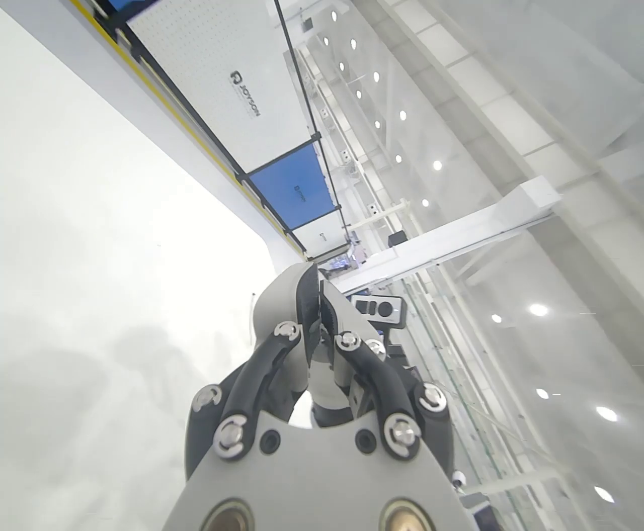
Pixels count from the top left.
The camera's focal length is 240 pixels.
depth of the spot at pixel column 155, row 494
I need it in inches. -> Its depth is about 7.4 in.
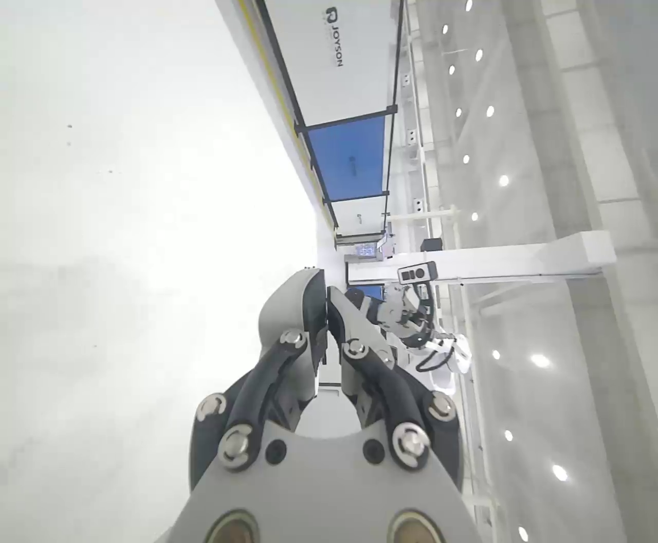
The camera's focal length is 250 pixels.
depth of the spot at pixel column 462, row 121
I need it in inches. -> Its depth is about 195.4 in.
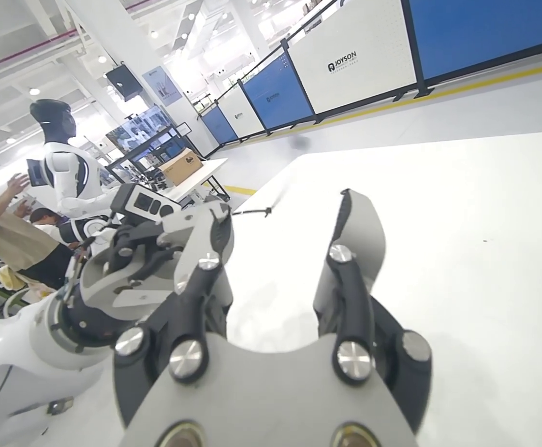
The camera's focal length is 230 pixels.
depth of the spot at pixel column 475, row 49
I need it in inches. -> Its depth is about 58.3 in.
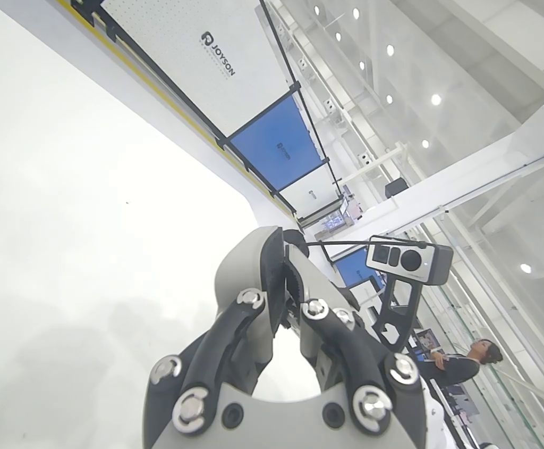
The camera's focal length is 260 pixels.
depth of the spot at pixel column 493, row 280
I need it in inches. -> Its depth is about 171.1 in.
